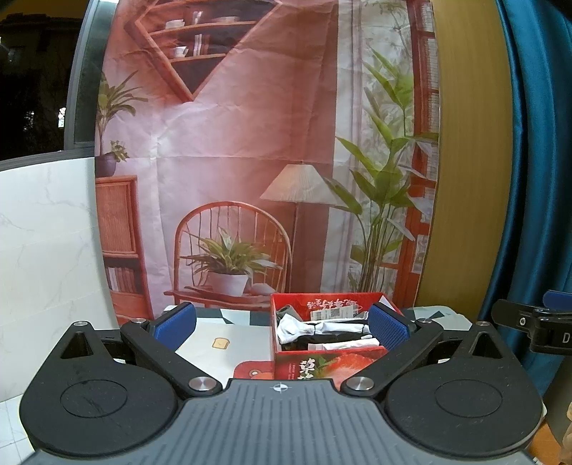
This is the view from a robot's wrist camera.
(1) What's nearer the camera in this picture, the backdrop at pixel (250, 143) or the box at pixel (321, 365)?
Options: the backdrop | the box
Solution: the box
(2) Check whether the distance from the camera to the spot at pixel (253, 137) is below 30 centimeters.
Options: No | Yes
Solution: No
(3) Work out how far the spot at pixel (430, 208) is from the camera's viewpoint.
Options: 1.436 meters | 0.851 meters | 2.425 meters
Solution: 0.851 meters
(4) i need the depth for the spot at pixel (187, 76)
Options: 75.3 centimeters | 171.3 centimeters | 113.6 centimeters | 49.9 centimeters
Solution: 75.3 centimeters
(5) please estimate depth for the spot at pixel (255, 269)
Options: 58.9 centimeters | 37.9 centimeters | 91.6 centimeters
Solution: 91.6 centimeters
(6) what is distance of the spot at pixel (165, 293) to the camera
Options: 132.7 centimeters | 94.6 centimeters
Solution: 94.6 centimeters
